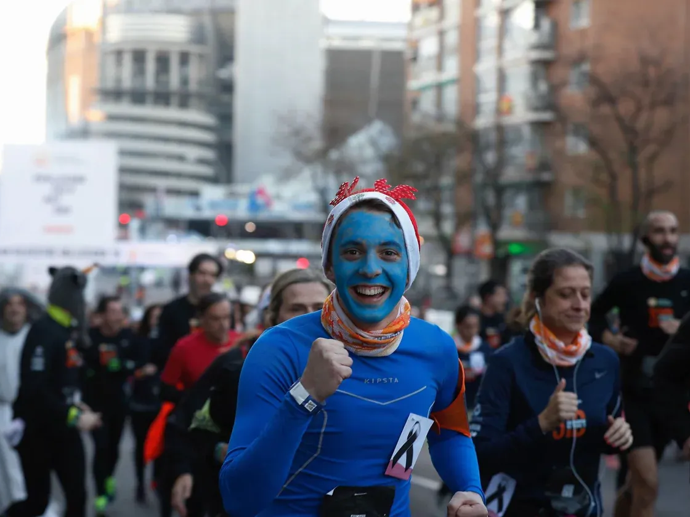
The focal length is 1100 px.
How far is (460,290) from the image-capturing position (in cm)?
5746

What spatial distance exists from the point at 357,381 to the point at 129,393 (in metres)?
9.44

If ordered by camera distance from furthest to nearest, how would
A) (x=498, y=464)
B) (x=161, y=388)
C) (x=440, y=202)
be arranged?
(x=440, y=202) → (x=161, y=388) → (x=498, y=464)

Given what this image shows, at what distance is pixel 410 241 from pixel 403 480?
647mm

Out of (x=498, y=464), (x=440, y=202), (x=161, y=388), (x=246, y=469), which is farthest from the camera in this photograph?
(x=440, y=202)

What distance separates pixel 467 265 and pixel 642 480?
49.5 m

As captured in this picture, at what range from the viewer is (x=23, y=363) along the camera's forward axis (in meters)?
7.32

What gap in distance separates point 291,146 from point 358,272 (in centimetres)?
4776

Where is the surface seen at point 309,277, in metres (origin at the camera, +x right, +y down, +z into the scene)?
(-0.15, 0.08, 4.64)

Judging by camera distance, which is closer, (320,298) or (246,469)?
(246,469)

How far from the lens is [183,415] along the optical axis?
5481 millimetres

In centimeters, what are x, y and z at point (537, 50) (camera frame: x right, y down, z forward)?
(875, -945, 5024)

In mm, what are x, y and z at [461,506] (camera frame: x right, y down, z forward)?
(308, 653, 2911)

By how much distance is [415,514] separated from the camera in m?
9.51

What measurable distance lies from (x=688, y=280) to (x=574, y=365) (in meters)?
2.79

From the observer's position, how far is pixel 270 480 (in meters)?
2.67

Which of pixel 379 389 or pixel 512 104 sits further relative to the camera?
pixel 512 104

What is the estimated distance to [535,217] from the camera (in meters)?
51.6

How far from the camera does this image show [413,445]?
2.95m

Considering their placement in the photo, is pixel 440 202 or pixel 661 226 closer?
pixel 661 226

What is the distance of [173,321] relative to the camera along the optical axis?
847 centimetres

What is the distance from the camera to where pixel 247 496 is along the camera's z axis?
8.89 feet

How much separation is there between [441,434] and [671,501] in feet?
25.1
